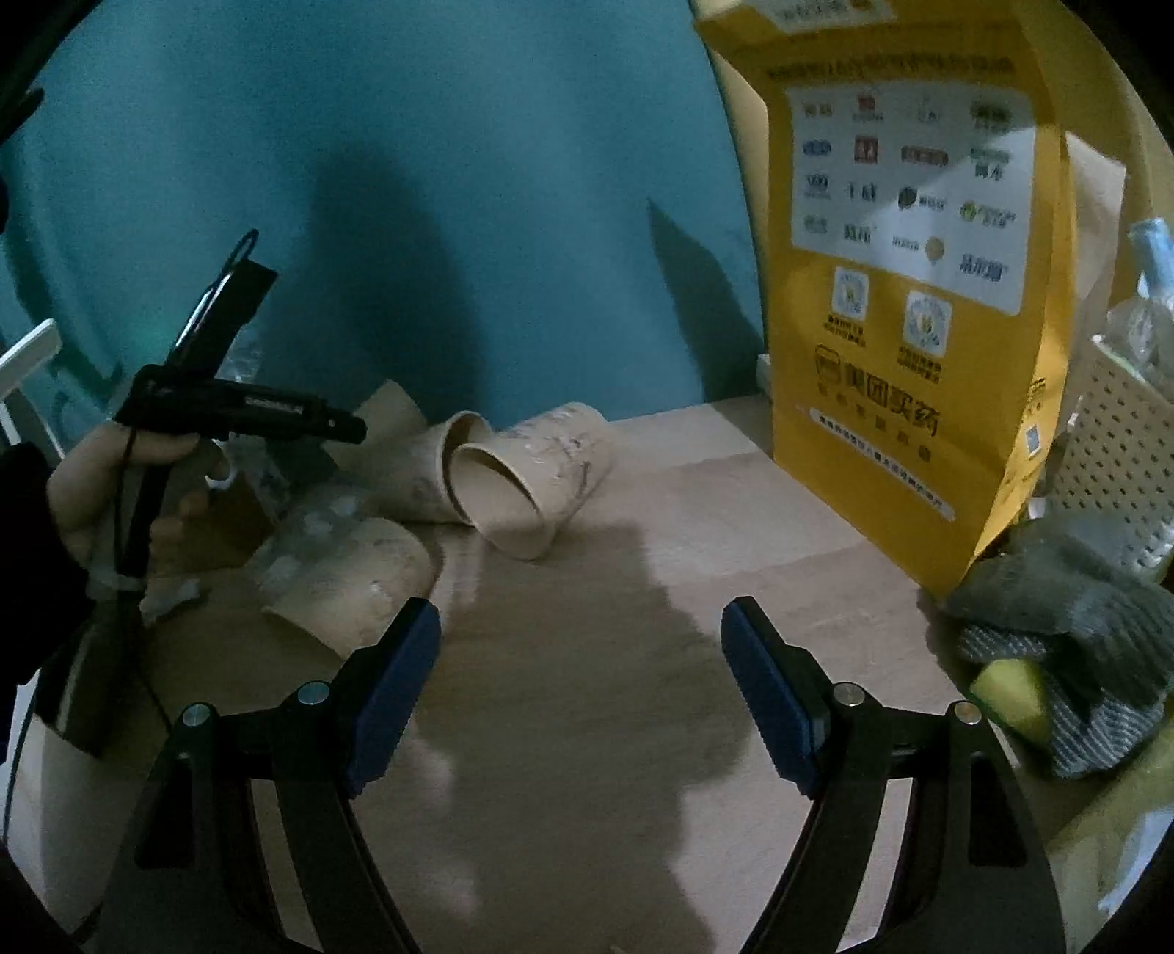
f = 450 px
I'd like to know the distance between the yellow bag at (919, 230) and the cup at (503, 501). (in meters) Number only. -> 0.260
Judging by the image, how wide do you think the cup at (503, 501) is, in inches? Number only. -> 2.4
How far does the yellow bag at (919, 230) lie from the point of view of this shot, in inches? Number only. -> 4.4
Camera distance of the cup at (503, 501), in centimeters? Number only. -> 27.7
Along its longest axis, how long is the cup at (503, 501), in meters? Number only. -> 0.099
